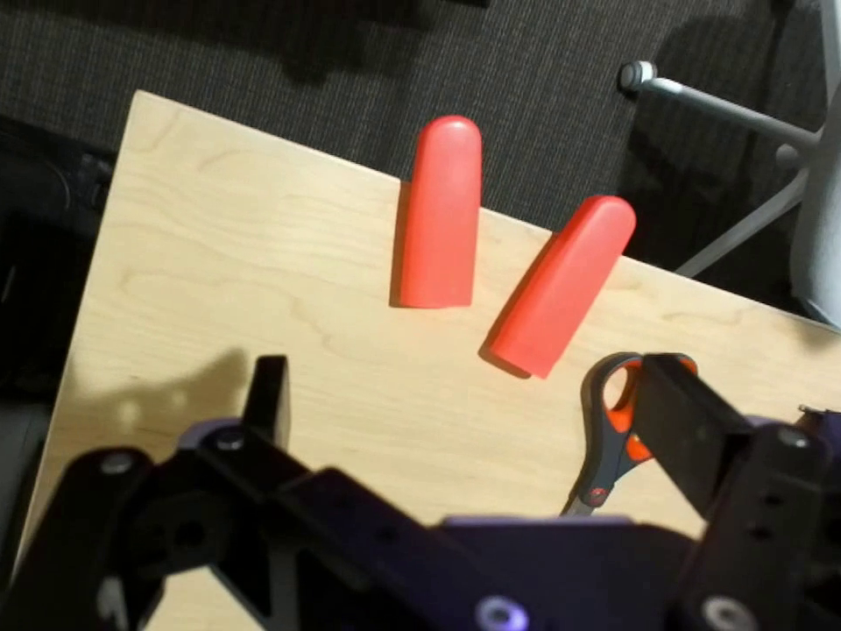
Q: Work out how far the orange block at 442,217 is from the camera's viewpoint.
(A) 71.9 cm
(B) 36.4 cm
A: (B)
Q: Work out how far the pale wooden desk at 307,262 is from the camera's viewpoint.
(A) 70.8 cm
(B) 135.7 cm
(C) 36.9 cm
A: (C)
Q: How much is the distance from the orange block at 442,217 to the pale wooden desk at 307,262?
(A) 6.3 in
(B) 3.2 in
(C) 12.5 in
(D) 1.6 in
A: (B)
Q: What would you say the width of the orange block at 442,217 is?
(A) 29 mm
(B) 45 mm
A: (B)
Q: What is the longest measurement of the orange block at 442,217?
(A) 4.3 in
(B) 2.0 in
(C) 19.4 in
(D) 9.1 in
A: (A)
